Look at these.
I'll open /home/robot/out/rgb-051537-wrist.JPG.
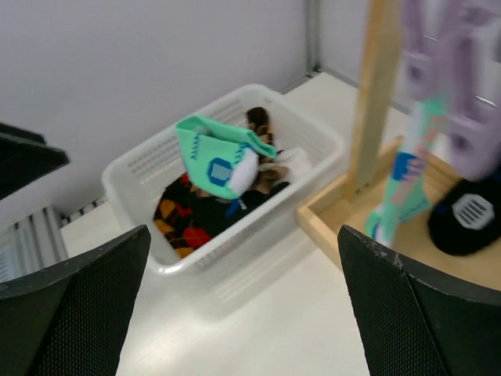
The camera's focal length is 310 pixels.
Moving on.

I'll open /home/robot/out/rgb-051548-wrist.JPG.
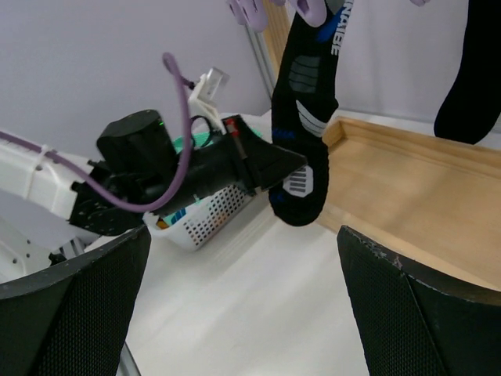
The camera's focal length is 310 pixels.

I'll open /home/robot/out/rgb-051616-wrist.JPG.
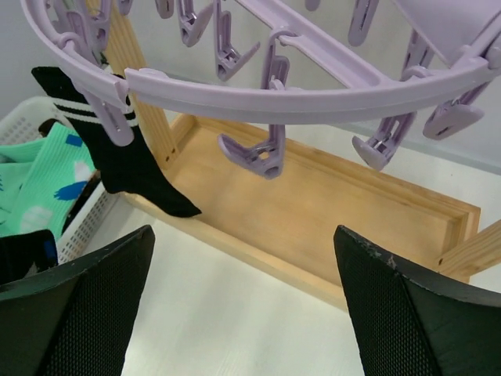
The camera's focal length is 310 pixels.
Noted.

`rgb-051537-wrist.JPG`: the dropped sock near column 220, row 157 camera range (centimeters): 50.1
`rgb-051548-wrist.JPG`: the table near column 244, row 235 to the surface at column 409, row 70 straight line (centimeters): 48.2
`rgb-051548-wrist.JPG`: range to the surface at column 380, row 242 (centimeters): 41.4
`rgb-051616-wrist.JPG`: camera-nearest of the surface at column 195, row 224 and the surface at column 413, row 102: surface at column 413, row 102
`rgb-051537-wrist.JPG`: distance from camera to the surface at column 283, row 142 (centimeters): 59.8
